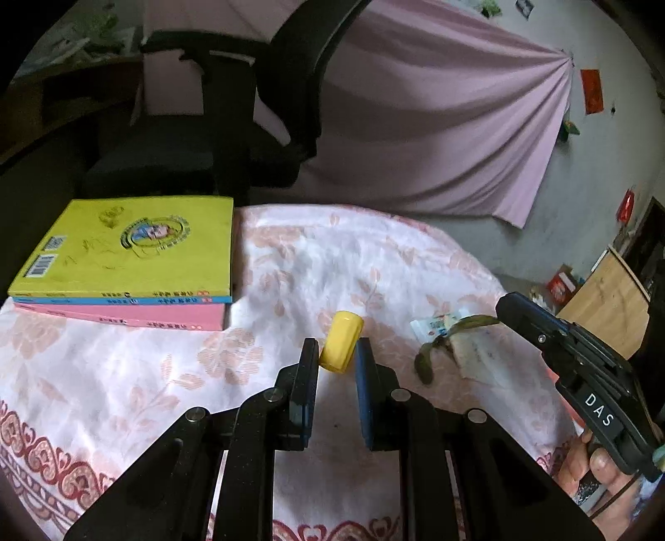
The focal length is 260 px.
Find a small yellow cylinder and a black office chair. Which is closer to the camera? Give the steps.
Small yellow cylinder: pixel (341, 348), depth: about 12.0 cm
Black office chair: pixel (249, 125), depth: about 29.9 cm
Comparison: 12.0 < 29.9
Closer: small yellow cylinder
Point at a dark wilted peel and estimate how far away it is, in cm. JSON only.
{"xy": [424, 366], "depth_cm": 16.4}
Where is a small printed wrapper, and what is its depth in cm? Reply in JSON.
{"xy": [432, 327], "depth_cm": 19.9}
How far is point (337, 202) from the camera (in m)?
1.003
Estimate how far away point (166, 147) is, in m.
0.337
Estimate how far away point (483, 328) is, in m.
0.216
